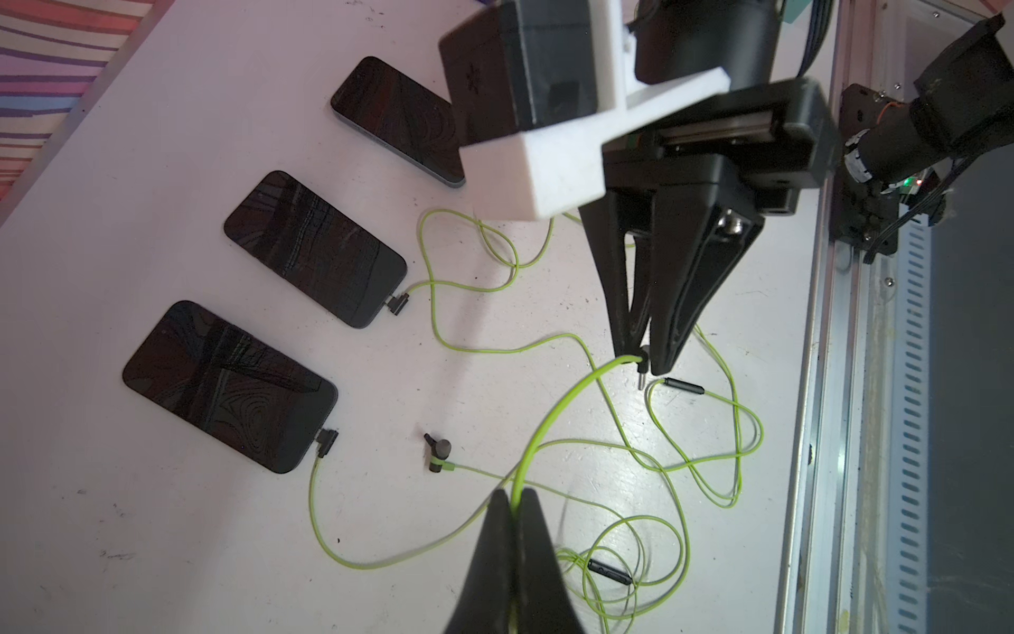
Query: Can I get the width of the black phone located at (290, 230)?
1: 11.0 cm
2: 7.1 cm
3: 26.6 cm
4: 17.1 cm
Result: 2: 7.1 cm
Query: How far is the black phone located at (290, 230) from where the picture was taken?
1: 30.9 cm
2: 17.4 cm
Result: 1: 30.9 cm
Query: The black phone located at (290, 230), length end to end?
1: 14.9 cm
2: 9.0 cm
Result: 1: 14.9 cm
